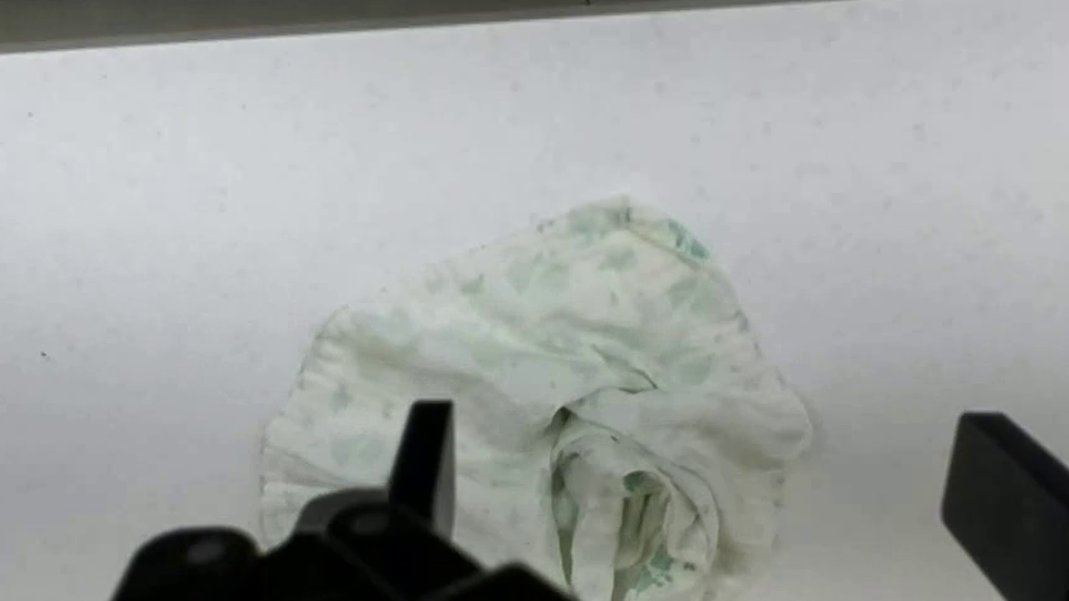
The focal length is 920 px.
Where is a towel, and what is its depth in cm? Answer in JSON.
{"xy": [531, 345], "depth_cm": 39.9}
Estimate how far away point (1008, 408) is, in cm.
40.9
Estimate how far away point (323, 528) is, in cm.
11.5
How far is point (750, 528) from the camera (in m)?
0.43
